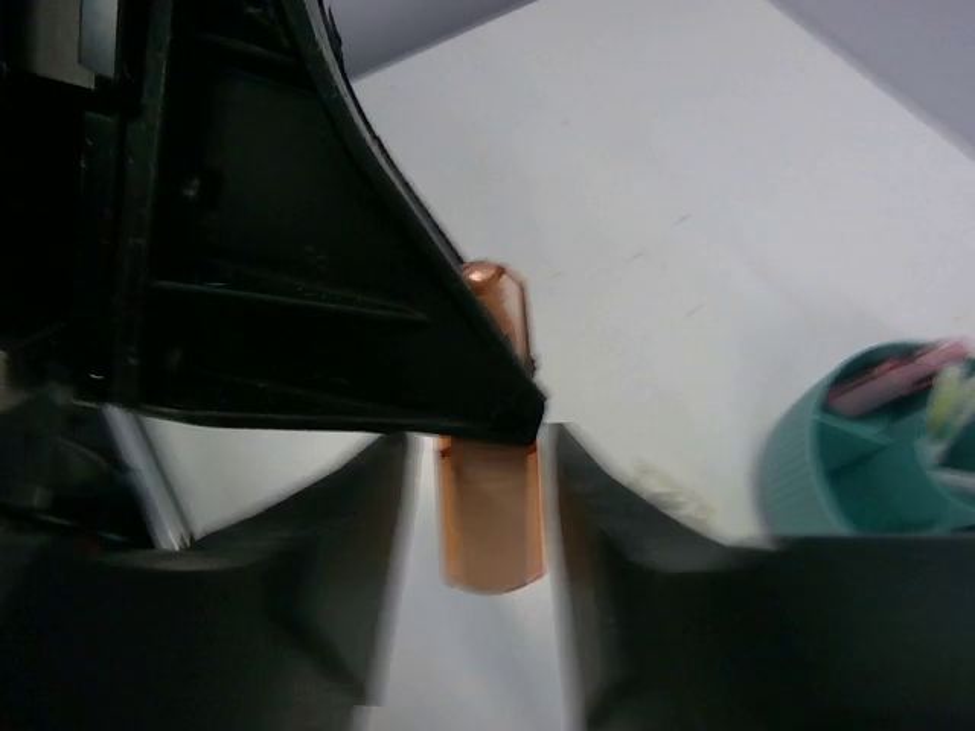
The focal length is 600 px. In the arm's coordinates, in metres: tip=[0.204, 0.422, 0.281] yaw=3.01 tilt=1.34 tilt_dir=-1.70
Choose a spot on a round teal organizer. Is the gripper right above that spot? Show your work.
Round teal organizer: at (838, 475)
Where the gripper would land: (477, 437)
Gap right in the image ≈ 0.207 m
Gap up in the image ≈ 0.052 m (as if seen from straight overhead; perspective puts the point's pixel below the landing spot)
Image right, in the arm's axes = (cos(yaw), sin(yaw)) = (cos(3.01), sin(3.01)) = (-0.991, 0.131)
Image up, in the arm's axes = (-sin(yaw), cos(yaw)) = (-0.131, -0.991)
Move = gap right × image right + gap up × image up = 0.207 × (-0.991, 0.131) + 0.052 × (-0.131, -0.991) = (-0.212, -0.024) m
New position = tip + move = (0.204, 0.422) + (-0.212, -0.024) = (-0.008, 0.398) m
Length of the move = √((-0.212)² + (-0.024)²) = 0.213 m
Lined up (within 0.02 m)? 0.213 ≥ 0.02, so no
